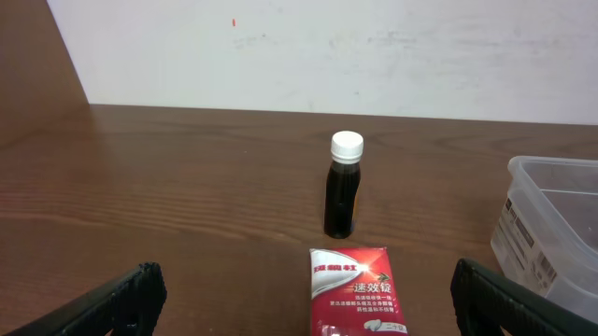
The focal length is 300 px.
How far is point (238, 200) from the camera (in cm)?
38.8
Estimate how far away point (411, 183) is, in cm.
41.4
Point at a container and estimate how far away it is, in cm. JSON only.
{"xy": [545, 238], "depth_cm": 22.8}
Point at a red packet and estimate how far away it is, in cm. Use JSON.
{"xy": [356, 307], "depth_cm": 22.4}
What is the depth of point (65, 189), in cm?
41.1
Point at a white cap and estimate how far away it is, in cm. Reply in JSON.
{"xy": [348, 140], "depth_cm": 28.1}
